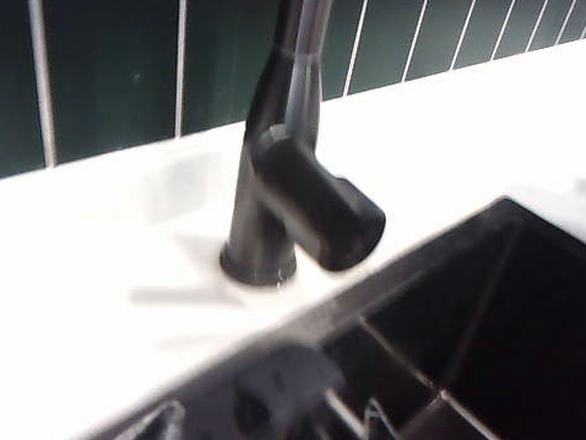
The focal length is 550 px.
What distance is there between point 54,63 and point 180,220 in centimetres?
13.0

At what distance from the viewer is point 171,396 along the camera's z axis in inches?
10.55

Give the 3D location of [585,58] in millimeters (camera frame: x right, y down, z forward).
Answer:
(375, -208, 690)

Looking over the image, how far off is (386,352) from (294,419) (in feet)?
0.42

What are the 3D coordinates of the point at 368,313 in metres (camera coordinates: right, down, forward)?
(0.046, 0.056, 0.336)

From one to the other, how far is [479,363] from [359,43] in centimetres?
30.3

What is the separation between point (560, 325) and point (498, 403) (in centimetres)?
10.8

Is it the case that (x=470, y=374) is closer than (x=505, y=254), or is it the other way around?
(x=505, y=254)

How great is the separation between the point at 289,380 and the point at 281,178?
102mm

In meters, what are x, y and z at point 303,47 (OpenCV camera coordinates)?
(0.005, -0.082, 0.262)

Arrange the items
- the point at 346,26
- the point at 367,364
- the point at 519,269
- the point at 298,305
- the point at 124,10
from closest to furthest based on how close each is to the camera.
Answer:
the point at 124,10
the point at 298,305
the point at 367,364
the point at 346,26
the point at 519,269

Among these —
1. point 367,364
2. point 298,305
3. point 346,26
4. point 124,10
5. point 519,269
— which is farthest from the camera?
point 519,269

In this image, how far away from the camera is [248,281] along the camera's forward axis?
1.103 feet

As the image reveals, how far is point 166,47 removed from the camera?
1.026 ft

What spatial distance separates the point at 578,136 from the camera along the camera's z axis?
603mm

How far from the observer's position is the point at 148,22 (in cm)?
29.8

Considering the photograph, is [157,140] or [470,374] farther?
[470,374]

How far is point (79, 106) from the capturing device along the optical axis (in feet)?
0.98

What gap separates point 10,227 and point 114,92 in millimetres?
88

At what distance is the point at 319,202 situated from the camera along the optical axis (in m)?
0.26

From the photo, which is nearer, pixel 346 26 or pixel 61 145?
pixel 61 145

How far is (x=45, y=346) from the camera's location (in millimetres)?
286

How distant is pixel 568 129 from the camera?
0.61m
